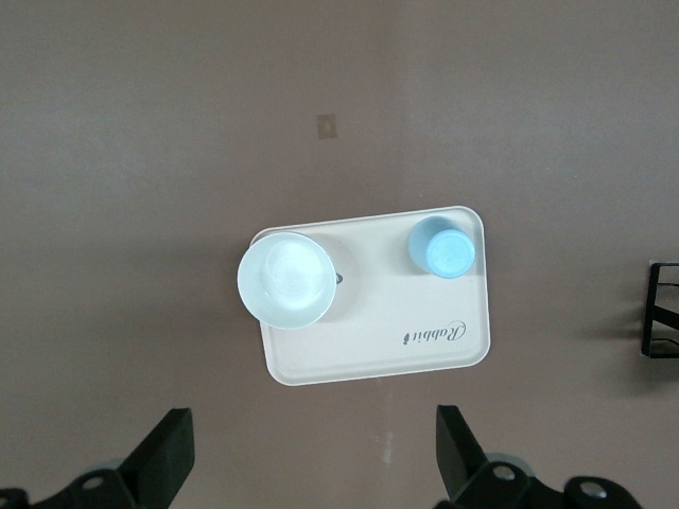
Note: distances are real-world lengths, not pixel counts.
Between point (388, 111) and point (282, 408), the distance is 43 cm.
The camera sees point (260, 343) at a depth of 57 cm.
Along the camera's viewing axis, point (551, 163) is 53 cm out.
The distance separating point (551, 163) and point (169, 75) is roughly 50 cm.
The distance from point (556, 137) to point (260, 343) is 48 cm.
